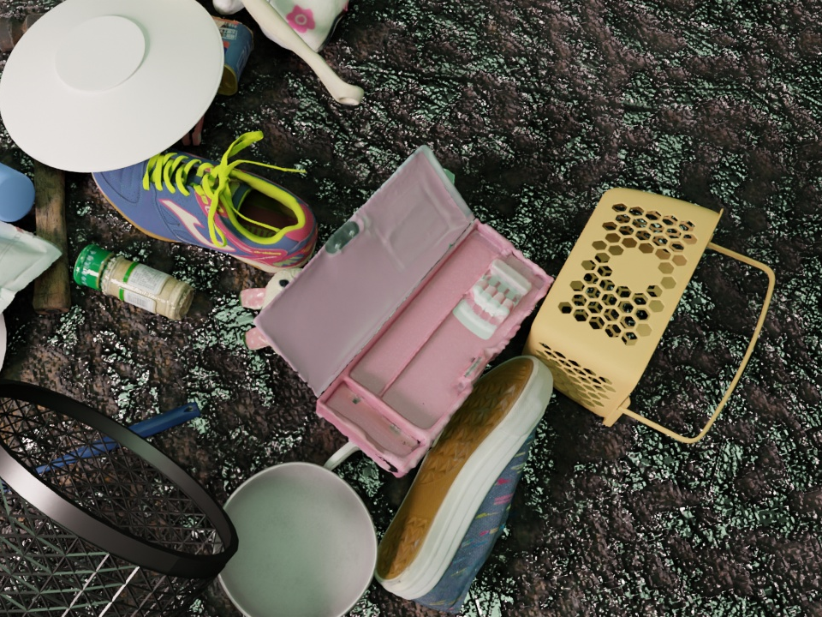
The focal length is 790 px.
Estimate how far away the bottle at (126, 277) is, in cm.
74.0
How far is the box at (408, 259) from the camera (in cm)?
75.1
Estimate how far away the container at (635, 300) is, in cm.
68.5
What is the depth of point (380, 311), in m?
0.624
